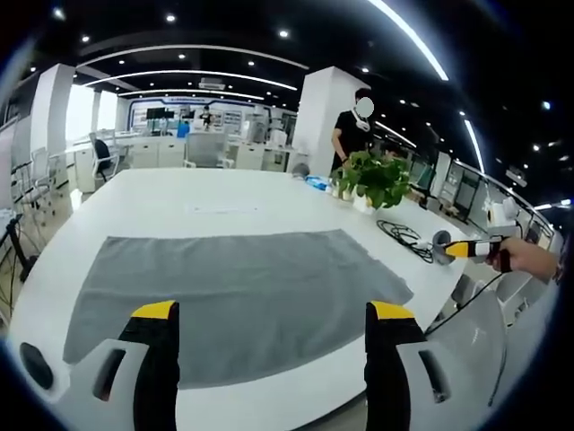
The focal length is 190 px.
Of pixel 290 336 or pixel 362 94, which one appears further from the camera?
pixel 362 94

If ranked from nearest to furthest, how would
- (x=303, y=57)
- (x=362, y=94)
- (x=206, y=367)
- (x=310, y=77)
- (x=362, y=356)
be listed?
1. (x=206, y=367)
2. (x=362, y=356)
3. (x=362, y=94)
4. (x=303, y=57)
5. (x=310, y=77)

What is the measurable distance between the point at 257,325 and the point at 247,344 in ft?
0.127

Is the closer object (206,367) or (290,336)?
(206,367)

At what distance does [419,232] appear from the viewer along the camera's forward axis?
0.791 metres

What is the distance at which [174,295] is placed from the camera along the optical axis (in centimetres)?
26.8

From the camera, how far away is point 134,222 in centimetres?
42.4

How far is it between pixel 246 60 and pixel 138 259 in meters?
5.005

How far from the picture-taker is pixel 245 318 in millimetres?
268

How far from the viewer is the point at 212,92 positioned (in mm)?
5161

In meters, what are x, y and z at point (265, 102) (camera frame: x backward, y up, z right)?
(-5.751, 4.052, -0.533)

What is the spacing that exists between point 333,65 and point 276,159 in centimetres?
259.0

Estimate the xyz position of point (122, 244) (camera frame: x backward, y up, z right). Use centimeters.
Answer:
(-33.3, -6.1, -37.5)

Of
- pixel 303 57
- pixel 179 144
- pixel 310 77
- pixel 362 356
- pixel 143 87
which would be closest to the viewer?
pixel 362 356

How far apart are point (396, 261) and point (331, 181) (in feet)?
1.945

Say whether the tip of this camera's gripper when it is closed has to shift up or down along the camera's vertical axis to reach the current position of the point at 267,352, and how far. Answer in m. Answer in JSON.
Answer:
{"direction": "down", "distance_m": 0.137}

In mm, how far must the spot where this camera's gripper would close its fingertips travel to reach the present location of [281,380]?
171

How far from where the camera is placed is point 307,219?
26.07 inches

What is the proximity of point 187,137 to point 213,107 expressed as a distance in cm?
443.3

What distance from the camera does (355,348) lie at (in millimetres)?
239

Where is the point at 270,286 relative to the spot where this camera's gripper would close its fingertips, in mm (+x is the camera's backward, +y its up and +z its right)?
(-219, -77, -16)

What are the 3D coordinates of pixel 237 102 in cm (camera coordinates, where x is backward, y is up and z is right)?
(-553.4, 397.7, -147.6)

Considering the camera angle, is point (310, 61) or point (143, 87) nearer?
point (310, 61)

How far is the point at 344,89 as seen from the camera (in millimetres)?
2925

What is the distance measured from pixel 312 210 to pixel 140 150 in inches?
106.19

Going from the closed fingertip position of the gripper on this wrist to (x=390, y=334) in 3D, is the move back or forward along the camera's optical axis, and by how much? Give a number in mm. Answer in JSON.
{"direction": "back", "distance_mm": 57}

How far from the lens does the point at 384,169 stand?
70.7cm
